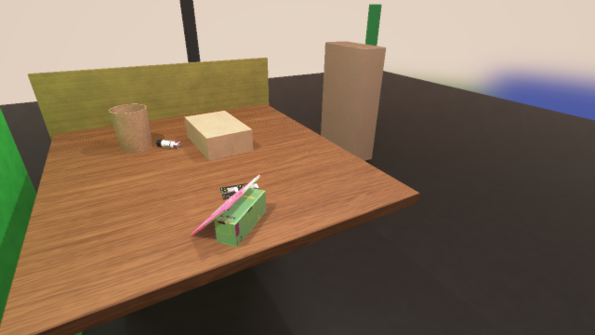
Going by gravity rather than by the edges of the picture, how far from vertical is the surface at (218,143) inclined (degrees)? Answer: 0
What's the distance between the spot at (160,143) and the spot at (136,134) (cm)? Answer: 7
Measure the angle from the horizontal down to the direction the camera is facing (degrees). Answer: 27
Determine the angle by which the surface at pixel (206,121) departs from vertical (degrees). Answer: 90
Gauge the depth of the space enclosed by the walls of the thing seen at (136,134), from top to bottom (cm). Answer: 12
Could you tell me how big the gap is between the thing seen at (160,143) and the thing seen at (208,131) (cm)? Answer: 4
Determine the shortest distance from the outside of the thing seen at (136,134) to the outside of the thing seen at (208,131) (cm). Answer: 10
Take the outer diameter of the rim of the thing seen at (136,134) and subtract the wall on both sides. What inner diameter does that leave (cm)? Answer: 9
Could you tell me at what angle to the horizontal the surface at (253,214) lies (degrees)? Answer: 90
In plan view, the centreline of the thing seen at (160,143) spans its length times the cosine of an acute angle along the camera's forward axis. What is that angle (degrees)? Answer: 77
